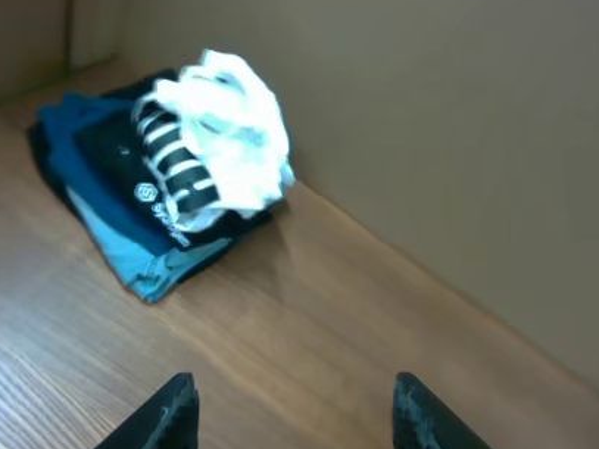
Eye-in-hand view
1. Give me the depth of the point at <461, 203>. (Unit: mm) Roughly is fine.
741 mm
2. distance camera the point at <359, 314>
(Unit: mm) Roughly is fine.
718 mm
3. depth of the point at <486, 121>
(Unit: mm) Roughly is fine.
655 mm
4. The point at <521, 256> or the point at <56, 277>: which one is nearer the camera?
the point at <56, 277>
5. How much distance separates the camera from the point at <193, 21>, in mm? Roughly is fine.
783 mm
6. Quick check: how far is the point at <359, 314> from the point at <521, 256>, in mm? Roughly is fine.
270 mm
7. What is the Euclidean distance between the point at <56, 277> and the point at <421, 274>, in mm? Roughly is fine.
564 mm
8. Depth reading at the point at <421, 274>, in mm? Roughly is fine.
826 mm
